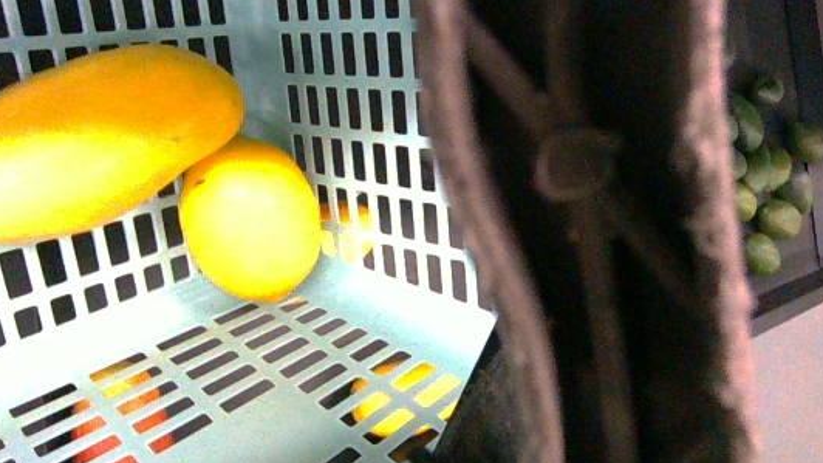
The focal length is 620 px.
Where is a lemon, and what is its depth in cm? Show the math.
Location: (252, 219)
Edges: (194, 260), (309, 185)
Apparent size = √((309 − 194)² + (260 − 185)²) = 137 px
Physical size ≈ 6.6 cm
Depth = focal length × physical size ÷ apparent size = 620 × 6.6 ÷ 137 = 29.9 cm
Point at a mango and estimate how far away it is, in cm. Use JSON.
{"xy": [101, 140], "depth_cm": 23.7}
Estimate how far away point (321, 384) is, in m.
0.281
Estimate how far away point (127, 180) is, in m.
0.248
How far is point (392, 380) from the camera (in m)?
0.280
